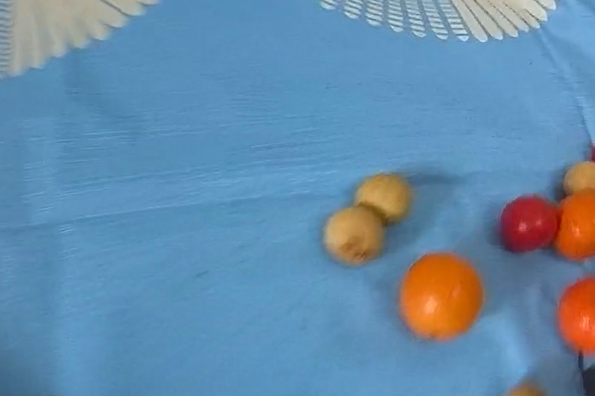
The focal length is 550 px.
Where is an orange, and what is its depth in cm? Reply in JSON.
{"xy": [443, 286], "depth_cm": 21.8}
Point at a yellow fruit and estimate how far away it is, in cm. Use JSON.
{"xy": [353, 236], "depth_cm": 23.7}
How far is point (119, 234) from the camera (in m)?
0.25
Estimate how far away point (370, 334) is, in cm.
23.7
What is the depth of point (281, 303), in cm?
24.2
